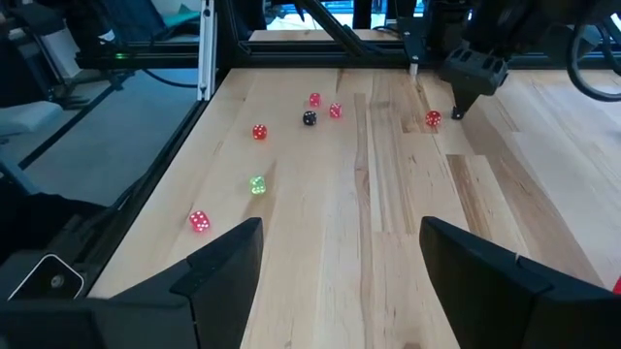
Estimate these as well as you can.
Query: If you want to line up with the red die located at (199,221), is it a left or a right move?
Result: left
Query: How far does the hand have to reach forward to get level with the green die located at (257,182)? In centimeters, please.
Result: 20.1cm
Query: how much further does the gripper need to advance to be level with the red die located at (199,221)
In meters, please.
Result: 0.155m
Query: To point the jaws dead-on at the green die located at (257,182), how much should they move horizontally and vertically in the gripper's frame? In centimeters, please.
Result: 7.1cm left; 6.5cm down
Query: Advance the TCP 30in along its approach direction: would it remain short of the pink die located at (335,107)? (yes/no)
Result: no
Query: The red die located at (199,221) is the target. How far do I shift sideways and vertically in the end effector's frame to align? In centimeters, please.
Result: 11.8cm left; 8.5cm down
